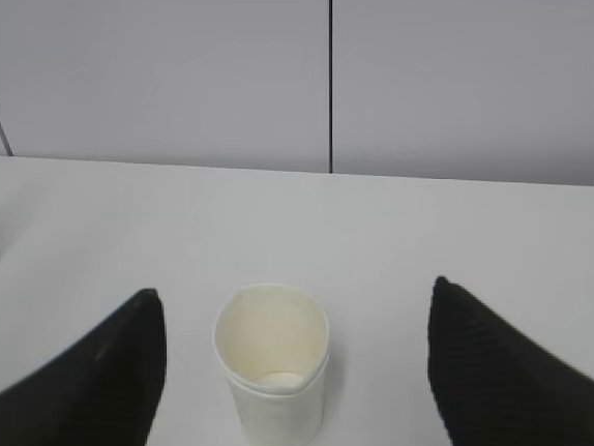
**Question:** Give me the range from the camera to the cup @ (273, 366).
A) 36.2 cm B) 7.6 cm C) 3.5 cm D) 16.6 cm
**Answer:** A

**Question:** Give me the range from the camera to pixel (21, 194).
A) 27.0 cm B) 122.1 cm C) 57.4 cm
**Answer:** C

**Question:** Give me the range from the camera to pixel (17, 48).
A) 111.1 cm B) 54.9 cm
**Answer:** B

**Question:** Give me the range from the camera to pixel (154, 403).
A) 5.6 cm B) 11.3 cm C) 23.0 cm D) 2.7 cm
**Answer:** B

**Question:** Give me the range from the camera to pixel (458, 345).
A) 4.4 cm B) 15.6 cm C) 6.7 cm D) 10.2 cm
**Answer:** D

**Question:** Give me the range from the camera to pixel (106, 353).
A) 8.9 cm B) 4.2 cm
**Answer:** A

